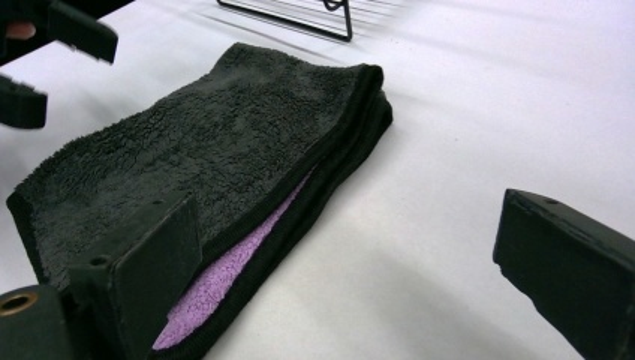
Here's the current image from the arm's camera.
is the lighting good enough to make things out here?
yes, it's bright and the main things are easy to see.
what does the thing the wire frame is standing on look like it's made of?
it's a smooth white surface, but the exact material is hard to tell.
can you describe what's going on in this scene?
a folded, fuzzy dark grey cloth with a purple inner side is lying on a white surface. black gripper fingers reach in from the left and right edges, with more dark gripper-like parts at the upper left. part of a black wire frame shows at the top.
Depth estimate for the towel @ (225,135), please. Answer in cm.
About 19.5 cm
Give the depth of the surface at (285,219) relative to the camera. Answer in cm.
About 16.1 cm
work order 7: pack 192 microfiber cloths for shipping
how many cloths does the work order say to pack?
192 cloths
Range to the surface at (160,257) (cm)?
About 7.1 cm
